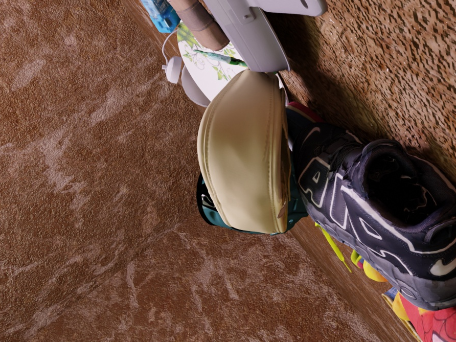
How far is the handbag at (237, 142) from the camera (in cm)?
57.5
